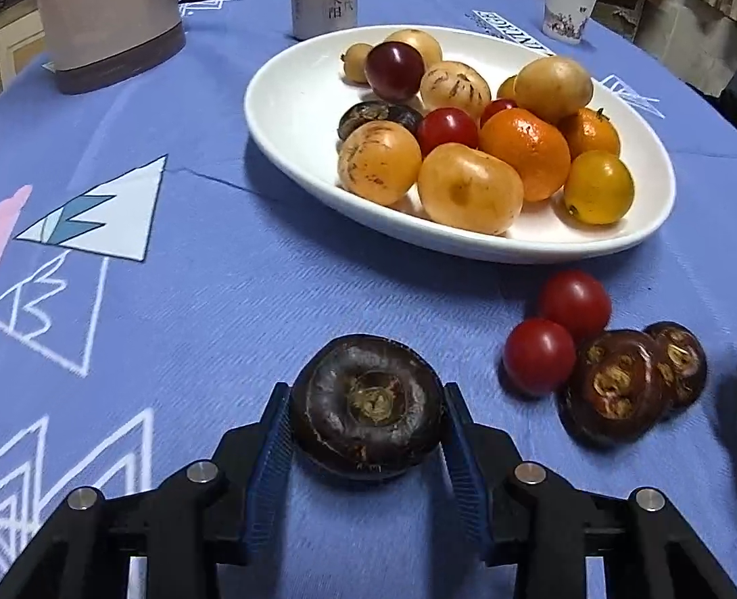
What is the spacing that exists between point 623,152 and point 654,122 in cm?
14.3

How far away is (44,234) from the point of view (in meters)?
0.189

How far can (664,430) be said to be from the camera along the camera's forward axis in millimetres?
135

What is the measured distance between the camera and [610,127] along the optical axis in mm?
191

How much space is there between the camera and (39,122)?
275 mm

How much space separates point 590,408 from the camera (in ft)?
0.409

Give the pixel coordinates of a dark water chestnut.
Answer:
(366, 413)

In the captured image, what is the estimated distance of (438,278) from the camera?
0.177 m

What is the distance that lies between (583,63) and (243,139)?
0.385 meters

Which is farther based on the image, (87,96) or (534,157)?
(87,96)

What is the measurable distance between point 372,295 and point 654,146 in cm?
20.7

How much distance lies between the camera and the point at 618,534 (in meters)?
0.062

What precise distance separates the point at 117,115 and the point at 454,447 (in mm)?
337

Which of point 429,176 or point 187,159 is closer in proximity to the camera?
point 429,176

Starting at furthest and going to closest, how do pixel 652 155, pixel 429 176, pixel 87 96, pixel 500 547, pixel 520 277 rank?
pixel 87 96, pixel 652 155, pixel 520 277, pixel 429 176, pixel 500 547

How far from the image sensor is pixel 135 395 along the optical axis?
0.456ft

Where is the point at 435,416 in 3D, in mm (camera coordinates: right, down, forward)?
(18, 32, 108)

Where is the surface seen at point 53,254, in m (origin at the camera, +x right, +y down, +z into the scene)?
(-0.174, -0.023, 0.180)
